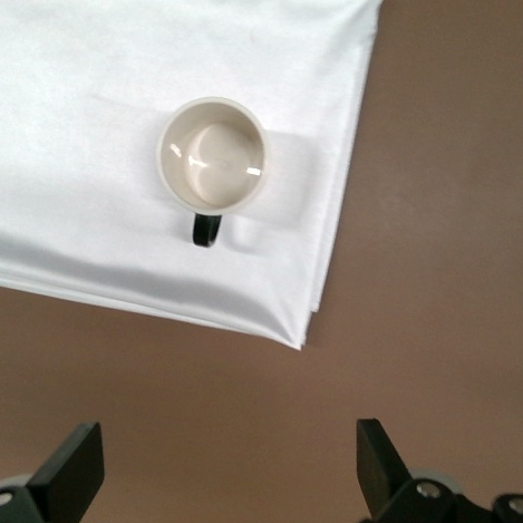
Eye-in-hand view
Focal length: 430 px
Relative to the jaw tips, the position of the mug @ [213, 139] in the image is higher.
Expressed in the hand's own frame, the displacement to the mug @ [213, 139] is 32mm left, 158mm up and 291mm forward.
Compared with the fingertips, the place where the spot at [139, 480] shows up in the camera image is lower.
